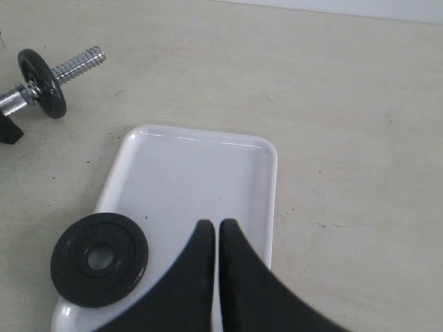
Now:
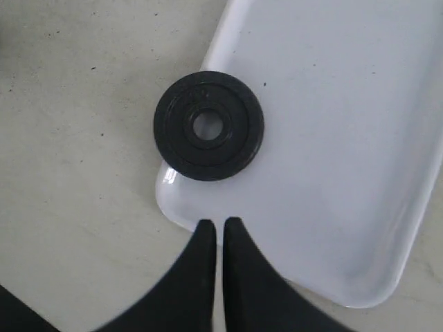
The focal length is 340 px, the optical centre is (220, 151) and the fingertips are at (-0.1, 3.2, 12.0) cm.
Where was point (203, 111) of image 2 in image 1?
[96, 246]
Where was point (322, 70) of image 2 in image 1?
[187, 201]
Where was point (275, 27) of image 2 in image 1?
[150, 176]
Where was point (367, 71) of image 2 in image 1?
[216, 198]
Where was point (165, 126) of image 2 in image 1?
[62, 263]
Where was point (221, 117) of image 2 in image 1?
[111, 248]
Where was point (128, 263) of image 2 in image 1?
out of view
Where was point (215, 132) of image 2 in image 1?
[107, 261]
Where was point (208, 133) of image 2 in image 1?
[101, 263]
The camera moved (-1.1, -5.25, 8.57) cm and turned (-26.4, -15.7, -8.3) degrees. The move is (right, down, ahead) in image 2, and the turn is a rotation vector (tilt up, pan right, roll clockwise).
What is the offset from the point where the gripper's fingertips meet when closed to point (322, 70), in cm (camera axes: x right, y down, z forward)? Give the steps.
In image 1: (187, 201)
Lens distortion: small
Corrected for the turn = (187, 201) rotated by (26.4, 15.7, 8.3) degrees = (288, 41)
Shift in x = 288 - 322 = -34 px
Pixels from centre = 288 - 220 = 68 px
Depth = (focal length * move right - pixels from centre * move ahead) / shift = (340 * (-1.1) - 68 * 8.57) / (-34) = (-374 - 582.76) / (-34) = -956.76 / (-34) = 28.1 cm
Right of the camera = (x - centre x) * depth / focal length = (322 - 220) * 28.1 / 340 = 8.4 cm
Down from the camera = (y - centre y) * depth / focal length = (70 - 151) * 28.1 / 340 = -6.7 cm
Offset = (right, down, depth) - fingertips = (8.4, -6.7, 28.1) - (-0.1, 3.2, 12.0) = (8.5, -9.9, 16.1) cm
Between the fingers? no
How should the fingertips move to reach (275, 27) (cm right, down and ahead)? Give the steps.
In image 1: (150, 176)
Lens distortion: small
Corrected for the turn = (150, 176) rotated by (26.4, 15.7, 8.3) degrees = (253, 9)
Shift in x = 253 - 275 = -22 px
Pixels from centre = 253 - 220 = 33 px
Depth = (focal length * move right - pixels from centre * move ahead) / shift = (340 * (-1.1) - 33 * 8.57) / (-22) = (-374 - 282.81) / (-22) = -656.81 / (-22) = 29.9 cm
Right of the camera = (x - centre x) * depth / focal length = (275 - 220) * 29.9 / 340 = 4.8 cm
Down from the camera = (y - centre y) * depth / focal length = (27 - 151) * 29.9 / 340 = -10.9 cm
Offset = (right, down, depth) - fingertips = (4.8, -10.9, 29.9) - (-0.1, 3.2, 12.0) = (4.9, -14.1, 17.9) cm
Between the fingers? no
